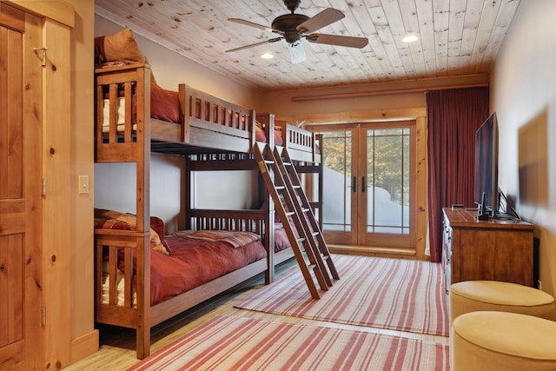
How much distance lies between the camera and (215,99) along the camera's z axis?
10.5 feet

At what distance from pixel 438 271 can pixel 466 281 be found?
2426 mm

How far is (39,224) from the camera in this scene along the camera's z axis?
7.27 ft

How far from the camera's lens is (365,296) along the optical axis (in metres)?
3.73

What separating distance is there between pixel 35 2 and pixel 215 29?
5.84 ft

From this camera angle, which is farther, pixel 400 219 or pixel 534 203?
pixel 400 219

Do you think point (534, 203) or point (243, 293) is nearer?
point (534, 203)

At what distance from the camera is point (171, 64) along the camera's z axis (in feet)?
14.0

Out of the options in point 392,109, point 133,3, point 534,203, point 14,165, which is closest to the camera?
point 14,165

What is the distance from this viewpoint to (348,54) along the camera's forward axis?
4387 millimetres

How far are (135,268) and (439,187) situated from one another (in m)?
4.15

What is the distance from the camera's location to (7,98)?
2074 mm

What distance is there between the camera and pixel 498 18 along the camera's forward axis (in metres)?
3.39

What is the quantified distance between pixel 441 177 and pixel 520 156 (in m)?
2.31

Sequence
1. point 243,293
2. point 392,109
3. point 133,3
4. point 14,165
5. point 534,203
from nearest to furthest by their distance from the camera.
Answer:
1. point 14,165
2. point 534,203
3. point 133,3
4. point 243,293
5. point 392,109

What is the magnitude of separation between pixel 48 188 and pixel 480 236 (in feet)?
8.55

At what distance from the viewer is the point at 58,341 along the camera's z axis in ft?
7.50

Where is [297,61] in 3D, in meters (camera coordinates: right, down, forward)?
(0.17, -1.06, 3.39)

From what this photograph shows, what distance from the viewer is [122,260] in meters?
2.63

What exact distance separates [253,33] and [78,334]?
9.46 ft

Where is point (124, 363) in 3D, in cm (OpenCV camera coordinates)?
(-91, 106, 237)

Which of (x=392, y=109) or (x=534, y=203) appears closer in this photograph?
(x=534, y=203)

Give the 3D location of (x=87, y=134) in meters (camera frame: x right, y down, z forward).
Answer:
(-1.19, -0.32, 2.49)
